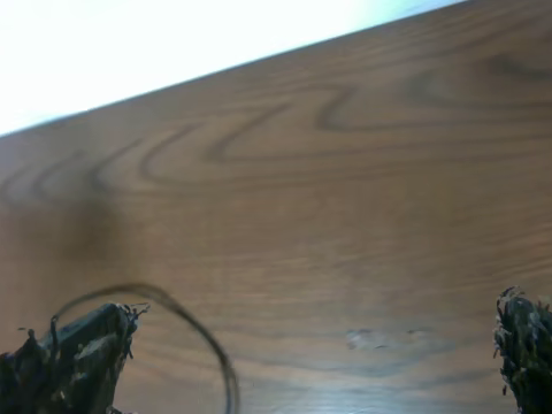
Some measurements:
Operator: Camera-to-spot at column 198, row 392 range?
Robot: 15.4 inches.
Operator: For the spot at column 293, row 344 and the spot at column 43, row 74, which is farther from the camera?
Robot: The spot at column 43, row 74.
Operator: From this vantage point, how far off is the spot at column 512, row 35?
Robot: 12.4 inches.
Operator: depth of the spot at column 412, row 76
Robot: 13.7 inches.
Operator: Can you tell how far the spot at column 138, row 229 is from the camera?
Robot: 18.5 inches.
